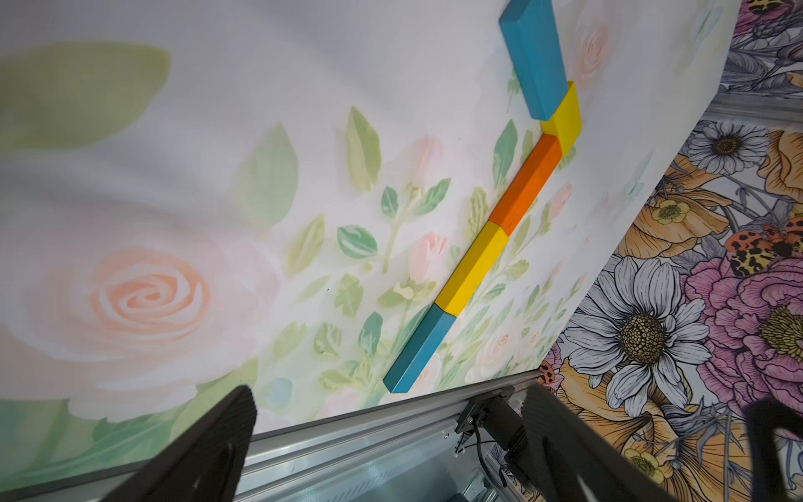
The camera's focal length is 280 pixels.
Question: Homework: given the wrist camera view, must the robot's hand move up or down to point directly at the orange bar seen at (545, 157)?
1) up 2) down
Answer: 1

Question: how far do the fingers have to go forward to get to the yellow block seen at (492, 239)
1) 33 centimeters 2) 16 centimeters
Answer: 2

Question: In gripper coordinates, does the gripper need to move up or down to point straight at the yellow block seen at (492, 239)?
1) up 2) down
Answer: 2

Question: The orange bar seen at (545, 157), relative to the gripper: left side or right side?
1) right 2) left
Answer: 1

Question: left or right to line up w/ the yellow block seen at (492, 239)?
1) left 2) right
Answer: 2

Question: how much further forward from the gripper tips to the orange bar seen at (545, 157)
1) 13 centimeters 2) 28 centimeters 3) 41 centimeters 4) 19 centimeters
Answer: 4

